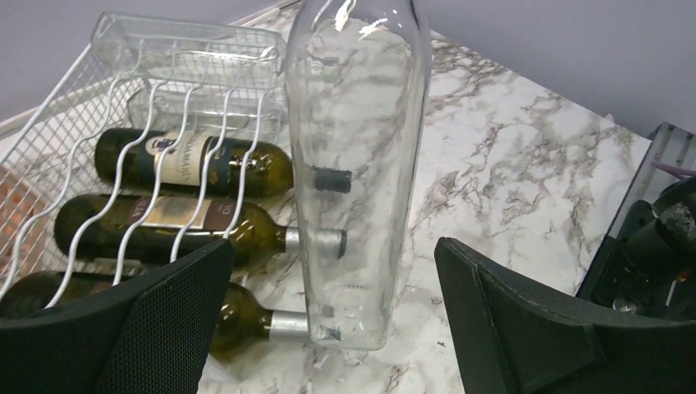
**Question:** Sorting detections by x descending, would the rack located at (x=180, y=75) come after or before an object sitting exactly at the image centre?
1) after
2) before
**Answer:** 1) after

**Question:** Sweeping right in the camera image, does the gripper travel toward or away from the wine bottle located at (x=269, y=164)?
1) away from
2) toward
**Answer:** 1) away from

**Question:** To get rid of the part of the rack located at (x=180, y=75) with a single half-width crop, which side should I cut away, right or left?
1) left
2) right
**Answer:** 1) left

